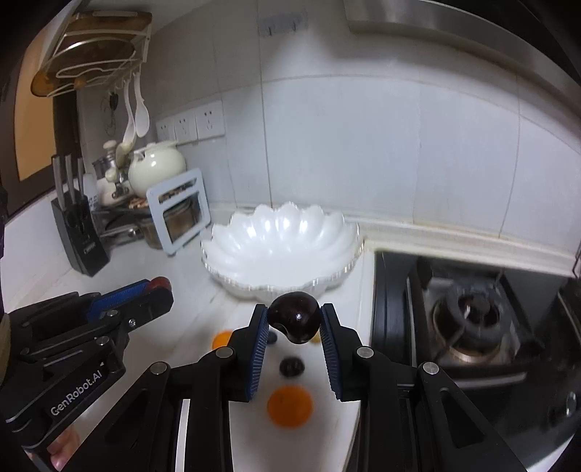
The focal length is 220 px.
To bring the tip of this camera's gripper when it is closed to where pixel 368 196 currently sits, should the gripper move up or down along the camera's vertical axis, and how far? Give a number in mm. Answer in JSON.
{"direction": "up", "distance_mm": 152}

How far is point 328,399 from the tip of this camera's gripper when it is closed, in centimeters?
15.7

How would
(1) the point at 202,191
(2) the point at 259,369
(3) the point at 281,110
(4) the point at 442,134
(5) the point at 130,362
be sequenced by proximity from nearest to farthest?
(2) the point at 259,369, (5) the point at 130,362, (4) the point at 442,134, (3) the point at 281,110, (1) the point at 202,191

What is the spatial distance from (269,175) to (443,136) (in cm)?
40.3

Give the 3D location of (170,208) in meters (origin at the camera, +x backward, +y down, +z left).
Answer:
(-0.469, -0.098, 0.290)

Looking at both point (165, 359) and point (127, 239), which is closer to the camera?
point (165, 359)

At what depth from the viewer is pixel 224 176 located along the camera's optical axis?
546mm

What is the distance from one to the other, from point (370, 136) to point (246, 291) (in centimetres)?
37.1

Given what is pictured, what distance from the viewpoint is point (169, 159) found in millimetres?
446

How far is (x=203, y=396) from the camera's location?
0.055 meters

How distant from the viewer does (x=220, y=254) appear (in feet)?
1.315

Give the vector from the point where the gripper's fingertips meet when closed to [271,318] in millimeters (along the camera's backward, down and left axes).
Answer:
(15, 0, 12)

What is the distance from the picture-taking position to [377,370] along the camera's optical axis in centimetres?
6.6

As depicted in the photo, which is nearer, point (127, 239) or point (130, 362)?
point (130, 362)

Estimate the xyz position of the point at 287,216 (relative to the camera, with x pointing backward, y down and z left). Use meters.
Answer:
(-0.501, -0.074, 0.012)

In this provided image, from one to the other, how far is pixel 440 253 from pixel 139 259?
73.4 cm

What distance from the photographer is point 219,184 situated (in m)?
0.564

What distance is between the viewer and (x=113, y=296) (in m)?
0.109

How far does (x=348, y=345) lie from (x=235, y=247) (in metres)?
0.385

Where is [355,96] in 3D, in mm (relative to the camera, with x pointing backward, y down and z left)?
(-355, -304, -123)

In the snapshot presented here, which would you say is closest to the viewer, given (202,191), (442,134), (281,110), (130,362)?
(130,362)

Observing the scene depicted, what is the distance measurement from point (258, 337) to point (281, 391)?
14.0 centimetres

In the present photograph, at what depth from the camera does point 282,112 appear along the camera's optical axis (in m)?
0.417

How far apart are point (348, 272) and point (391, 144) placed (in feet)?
0.921

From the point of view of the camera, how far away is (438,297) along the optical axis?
1.013ft

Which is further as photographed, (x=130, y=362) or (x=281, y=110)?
(x=281, y=110)

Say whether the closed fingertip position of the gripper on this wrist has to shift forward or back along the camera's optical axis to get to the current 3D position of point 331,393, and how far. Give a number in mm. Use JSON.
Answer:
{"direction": "forward", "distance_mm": 85}
